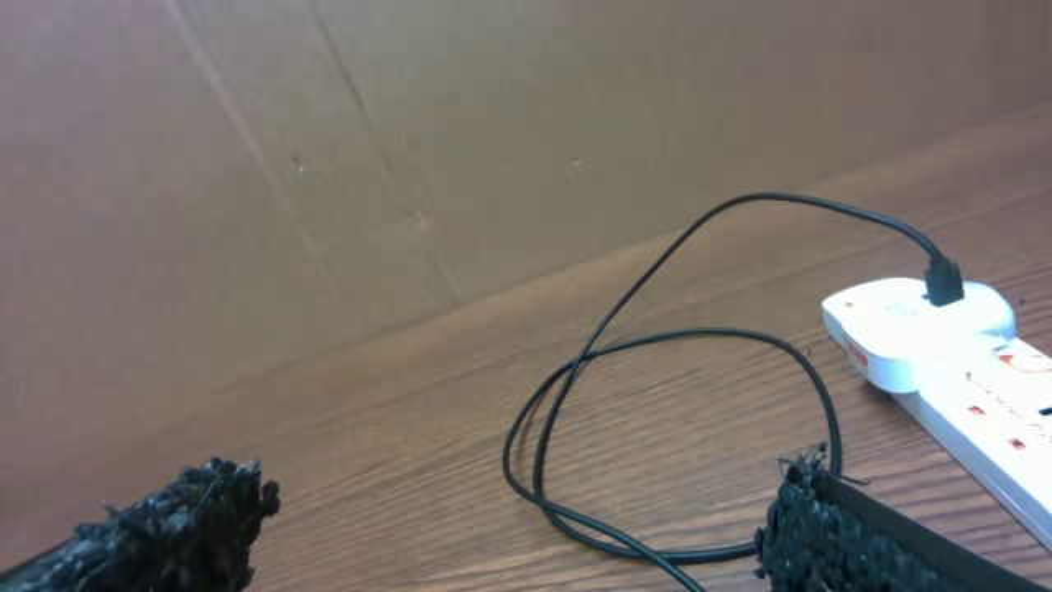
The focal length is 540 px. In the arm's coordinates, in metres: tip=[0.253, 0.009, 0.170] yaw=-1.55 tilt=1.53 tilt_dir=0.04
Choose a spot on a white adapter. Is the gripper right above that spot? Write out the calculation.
White adapter: pixel (941, 354)
Spot straight below the gripper: below the picture
Offset right in the picture ~ 0.162 m
Offset up in the picture ~ 0.148 m
Picture right, in the arm's axes = (cos(yaw), sin(yaw)) = (cos(-1.55), sin(-1.55)) = (0.021, -1.000)
Picture up, in the arm's axes = (-sin(yaw), cos(yaw)) = (1.000, 0.021)
Move = offset right * picture right + offset up * picture up = 0.162 * (0.021, -1.000) + 0.148 * (1.000, 0.021) = (0.151, -0.159) m
New position = tip + move = (0.253, 0.009) + (0.151, -0.159) = (0.404, -0.150) m
Length of the move = sqrt(0.151**2 + (-0.159)**2) = 0.219 m
Lined up (within 0.02 m)? 0.219 >= 0.02, so no
